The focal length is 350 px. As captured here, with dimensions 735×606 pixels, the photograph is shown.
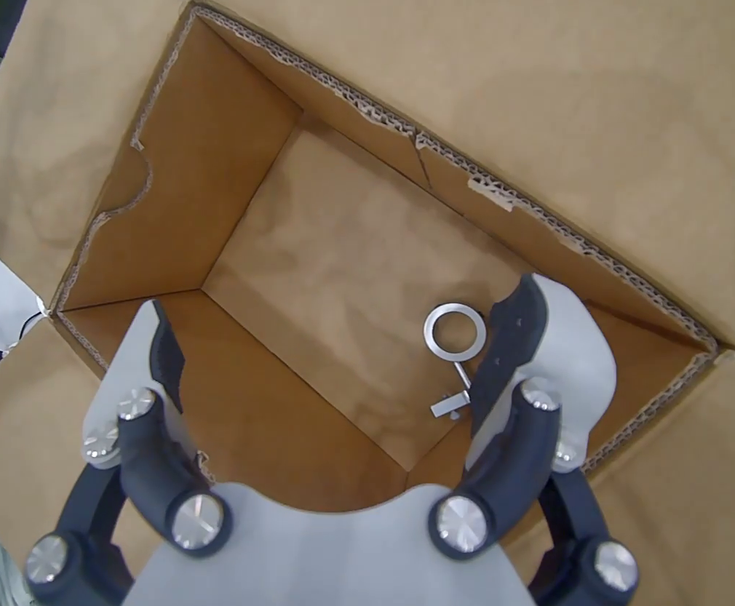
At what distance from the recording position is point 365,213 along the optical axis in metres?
0.313

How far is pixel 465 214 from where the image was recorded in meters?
0.273

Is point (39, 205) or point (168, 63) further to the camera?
point (39, 205)

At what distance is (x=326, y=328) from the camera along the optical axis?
0.342 metres

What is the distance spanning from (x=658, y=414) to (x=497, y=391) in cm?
10.6

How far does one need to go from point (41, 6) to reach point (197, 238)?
0.626 feet

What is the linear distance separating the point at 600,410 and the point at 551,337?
0.063 feet

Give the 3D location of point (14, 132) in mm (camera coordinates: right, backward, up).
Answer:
(-238, -197, 114)

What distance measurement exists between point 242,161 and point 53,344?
0.200 m

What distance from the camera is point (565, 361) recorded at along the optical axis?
3.22 inches

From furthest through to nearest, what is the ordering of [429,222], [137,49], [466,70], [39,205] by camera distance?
[429,222] > [39,205] > [137,49] > [466,70]

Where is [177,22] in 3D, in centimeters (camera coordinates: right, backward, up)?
(-10.4, -16.7, 15.4)

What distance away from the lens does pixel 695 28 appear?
9.5cm

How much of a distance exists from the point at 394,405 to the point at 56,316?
11.28 inches

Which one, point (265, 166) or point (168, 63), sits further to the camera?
point (265, 166)

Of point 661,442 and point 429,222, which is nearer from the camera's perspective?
point 661,442

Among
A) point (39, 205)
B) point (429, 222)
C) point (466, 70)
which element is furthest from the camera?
point (429, 222)

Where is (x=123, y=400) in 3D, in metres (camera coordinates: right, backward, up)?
(-0.061, -0.083, -0.025)

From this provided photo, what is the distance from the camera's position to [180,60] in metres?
0.180

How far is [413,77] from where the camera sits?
5.28 inches

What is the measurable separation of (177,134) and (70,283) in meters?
0.130

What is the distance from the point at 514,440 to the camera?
0.236ft

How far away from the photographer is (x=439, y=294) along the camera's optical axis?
30.9cm
